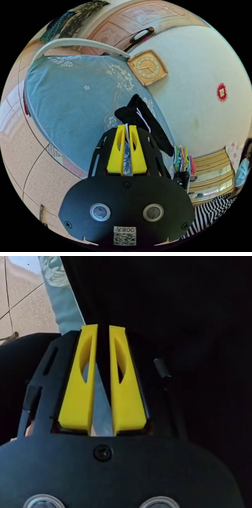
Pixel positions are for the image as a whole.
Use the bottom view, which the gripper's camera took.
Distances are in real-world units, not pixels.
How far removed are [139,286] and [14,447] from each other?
13.4 cm

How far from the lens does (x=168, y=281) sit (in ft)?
0.357

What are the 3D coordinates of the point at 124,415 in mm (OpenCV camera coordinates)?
(0, 15, 72)

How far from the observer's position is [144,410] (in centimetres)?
7.4

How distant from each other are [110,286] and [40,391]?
0.102 metres

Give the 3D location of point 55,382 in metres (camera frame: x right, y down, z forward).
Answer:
(-0.035, 0.002, 0.075)

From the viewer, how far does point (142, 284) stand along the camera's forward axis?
0.369 ft

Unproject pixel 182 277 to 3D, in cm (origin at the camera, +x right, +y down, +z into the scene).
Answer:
(5.1, -8.1, 10.6)

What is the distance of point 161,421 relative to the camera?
0.232ft

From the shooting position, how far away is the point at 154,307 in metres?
0.117

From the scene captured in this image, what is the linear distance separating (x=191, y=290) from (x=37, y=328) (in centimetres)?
103.3

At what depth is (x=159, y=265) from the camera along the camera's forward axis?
4.14 inches

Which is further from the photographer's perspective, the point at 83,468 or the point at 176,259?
the point at 176,259

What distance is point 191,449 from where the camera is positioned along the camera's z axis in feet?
0.193

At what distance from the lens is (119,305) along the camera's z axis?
12.0cm

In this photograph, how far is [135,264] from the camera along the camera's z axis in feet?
0.354

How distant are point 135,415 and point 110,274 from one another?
0.378 feet

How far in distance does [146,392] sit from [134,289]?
0.087 metres

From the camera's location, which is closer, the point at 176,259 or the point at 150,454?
the point at 150,454

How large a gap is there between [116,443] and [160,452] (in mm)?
16
